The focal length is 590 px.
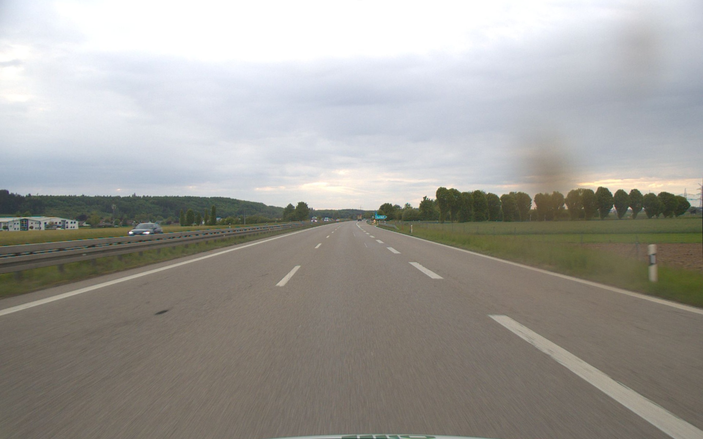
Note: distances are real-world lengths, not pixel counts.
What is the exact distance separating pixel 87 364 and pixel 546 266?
16.3 metres

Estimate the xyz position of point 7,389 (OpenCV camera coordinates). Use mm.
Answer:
(-3152, 1493, 5329)

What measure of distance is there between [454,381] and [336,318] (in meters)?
3.68

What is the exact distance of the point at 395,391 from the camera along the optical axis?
528cm

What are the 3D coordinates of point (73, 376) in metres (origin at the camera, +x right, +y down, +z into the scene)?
(-2.77, 1.49, 5.76)

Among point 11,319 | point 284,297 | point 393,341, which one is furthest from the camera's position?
point 284,297

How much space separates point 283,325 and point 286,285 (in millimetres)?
5215

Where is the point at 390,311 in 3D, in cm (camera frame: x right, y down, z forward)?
(55, 153, 990)

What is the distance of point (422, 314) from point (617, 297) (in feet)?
15.6

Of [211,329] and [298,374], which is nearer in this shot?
[298,374]

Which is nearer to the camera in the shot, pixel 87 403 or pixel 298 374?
pixel 87 403

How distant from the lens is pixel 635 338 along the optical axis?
305 inches

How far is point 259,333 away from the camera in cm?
794

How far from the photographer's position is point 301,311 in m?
9.86

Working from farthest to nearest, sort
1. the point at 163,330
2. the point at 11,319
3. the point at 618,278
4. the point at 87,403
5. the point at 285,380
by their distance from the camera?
1. the point at 618,278
2. the point at 11,319
3. the point at 163,330
4. the point at 285,380
5. the point at 87,403

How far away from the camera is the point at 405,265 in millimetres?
19737

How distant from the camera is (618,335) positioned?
794 cm

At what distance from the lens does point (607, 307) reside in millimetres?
10513

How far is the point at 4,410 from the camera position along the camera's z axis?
15.5ft

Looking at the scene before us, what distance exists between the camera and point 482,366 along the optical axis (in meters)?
6.19

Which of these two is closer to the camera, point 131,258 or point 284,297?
point 284,297

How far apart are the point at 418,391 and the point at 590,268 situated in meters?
13.2

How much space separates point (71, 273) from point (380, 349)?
36.9 ft
